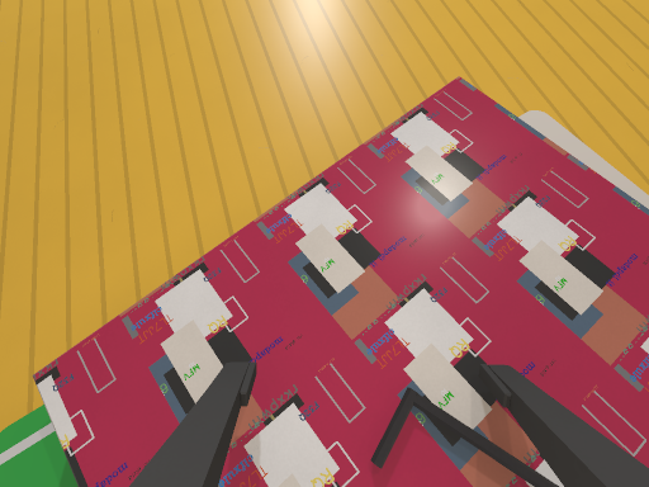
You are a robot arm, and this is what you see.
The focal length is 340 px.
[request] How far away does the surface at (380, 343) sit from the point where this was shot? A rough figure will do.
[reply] 11 cm.
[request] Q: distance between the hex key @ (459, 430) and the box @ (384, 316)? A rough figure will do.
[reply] 4 cm.
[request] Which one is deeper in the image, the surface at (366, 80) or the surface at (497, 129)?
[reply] The surface at (366, 80).
